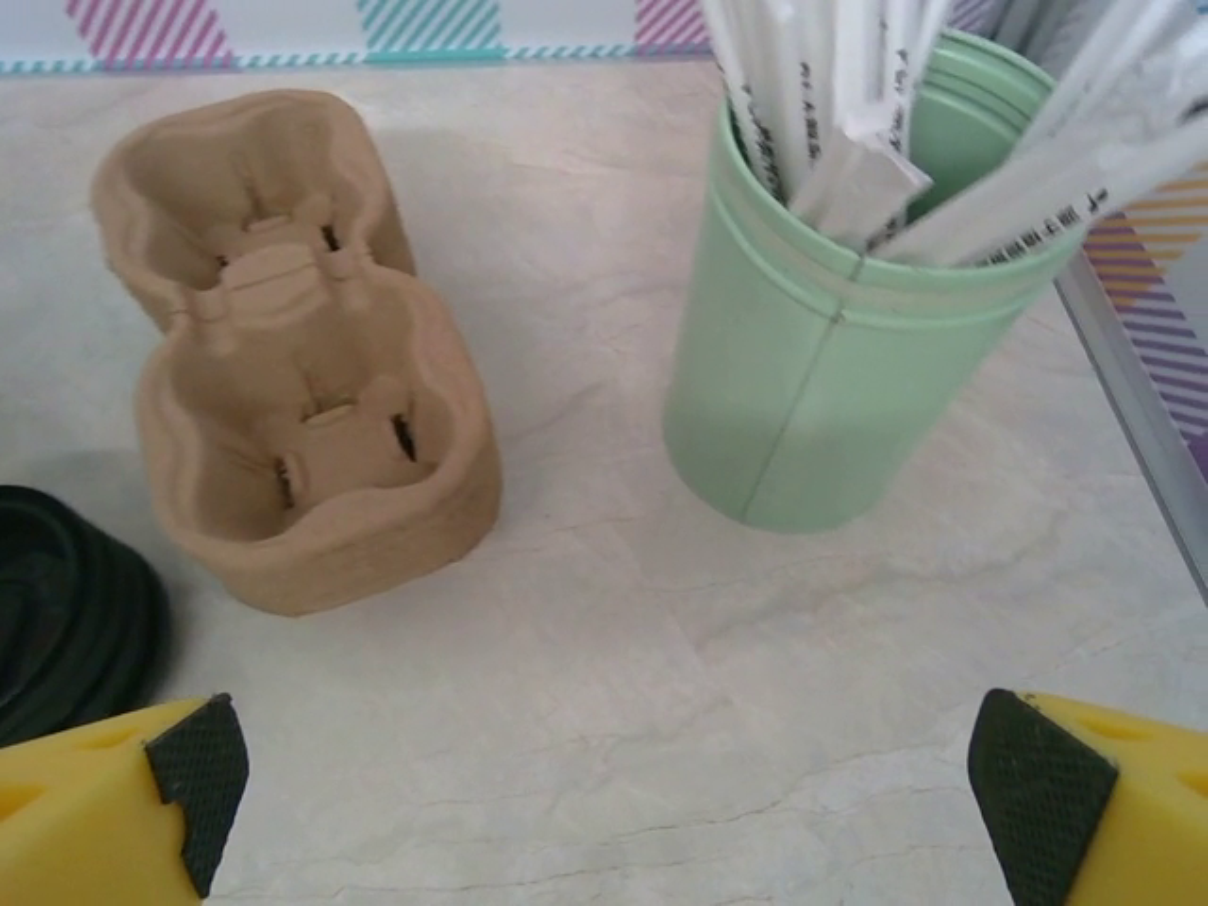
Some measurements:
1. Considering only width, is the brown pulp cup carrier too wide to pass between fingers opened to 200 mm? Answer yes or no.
no
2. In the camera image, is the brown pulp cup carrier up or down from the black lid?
up
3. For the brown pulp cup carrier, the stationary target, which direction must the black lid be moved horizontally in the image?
right
